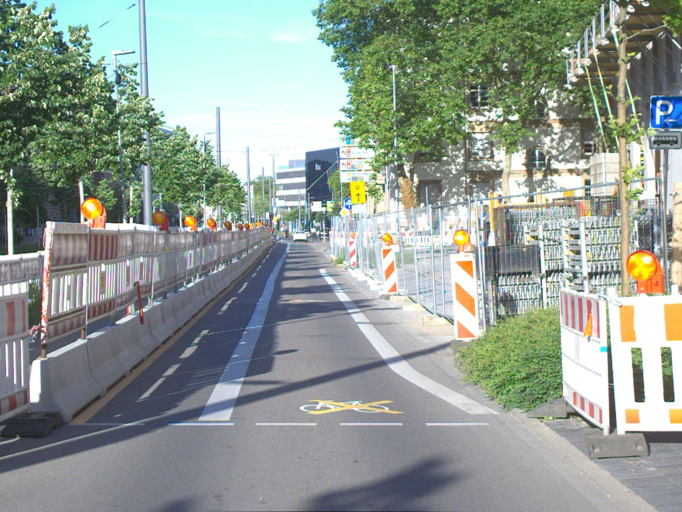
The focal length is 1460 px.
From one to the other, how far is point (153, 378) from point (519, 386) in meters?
4.34

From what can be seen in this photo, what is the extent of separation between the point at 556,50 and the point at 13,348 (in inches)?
2821

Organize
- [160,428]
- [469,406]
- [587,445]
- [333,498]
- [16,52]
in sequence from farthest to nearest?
[16,52]
[469,406]
[160,428]
[587,445]
[333,498]

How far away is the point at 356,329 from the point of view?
931 inches

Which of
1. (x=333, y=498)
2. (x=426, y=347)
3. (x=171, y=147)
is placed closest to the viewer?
(x=333, y=498)

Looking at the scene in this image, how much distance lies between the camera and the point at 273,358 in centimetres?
1823

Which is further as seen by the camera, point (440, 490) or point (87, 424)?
point (87, 424)

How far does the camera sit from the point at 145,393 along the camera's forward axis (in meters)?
14.1

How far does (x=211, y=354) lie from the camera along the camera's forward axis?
60.9 ft

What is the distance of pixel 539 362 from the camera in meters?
13.1

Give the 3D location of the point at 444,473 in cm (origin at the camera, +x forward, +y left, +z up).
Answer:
(954, -68, -141)

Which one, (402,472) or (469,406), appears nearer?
(402,472)

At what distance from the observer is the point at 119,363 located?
15.0 metres

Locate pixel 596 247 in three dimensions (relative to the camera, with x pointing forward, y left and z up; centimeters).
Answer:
(2013, -351, 12)

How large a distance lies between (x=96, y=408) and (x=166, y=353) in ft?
19.9

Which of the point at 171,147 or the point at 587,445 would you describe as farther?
the point at 171,147

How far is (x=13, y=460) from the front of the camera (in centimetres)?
999

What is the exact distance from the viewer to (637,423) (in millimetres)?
10061

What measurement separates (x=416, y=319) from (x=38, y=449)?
16.4 m

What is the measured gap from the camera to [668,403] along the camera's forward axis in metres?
11.8

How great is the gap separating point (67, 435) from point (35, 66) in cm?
1572

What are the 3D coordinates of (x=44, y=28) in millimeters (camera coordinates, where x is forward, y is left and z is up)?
(25545, 5195, 3956)

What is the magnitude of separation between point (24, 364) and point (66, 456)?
113cm
